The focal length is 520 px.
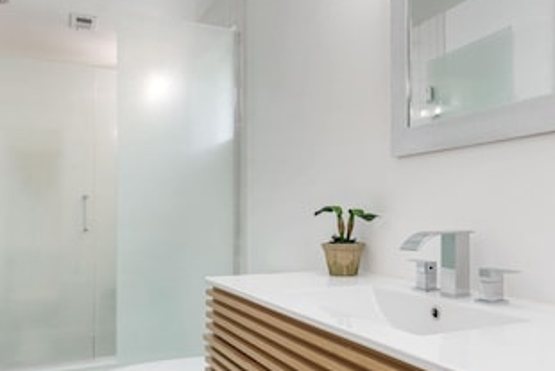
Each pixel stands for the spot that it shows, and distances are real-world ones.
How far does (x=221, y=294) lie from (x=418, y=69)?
857 mm

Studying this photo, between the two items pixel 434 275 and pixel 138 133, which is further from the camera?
pixel 138 133

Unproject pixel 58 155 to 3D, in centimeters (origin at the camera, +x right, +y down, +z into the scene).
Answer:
(-155, -20, 386)

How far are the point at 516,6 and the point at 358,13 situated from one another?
697 mm

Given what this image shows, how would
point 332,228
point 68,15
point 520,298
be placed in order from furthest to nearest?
point 68,15, point 332,228, point 520,298

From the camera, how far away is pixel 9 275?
145 inches

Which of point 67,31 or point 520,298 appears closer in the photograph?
point 520,298

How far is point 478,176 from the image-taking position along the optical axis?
126 cm

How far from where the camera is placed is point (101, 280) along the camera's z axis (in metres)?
3.88

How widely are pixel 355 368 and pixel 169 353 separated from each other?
1781mm

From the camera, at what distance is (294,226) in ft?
7.13

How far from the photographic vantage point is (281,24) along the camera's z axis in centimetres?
235

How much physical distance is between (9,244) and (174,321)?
1856 millimetres

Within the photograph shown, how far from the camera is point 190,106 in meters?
2.61

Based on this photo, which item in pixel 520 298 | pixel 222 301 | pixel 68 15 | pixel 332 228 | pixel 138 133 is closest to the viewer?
pixel 520 298

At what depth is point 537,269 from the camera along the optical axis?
1090mm

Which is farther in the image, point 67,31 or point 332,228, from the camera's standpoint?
point 67,31

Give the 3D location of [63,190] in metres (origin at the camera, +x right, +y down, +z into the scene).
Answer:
(-1.52, 0.05, 3.87)

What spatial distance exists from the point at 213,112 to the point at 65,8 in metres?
1.34

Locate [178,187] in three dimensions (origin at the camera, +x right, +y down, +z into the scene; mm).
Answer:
(-466, 18, 2536)

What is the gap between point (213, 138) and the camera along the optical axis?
105 inches

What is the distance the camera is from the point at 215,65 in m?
2.71

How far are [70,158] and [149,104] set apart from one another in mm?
1658
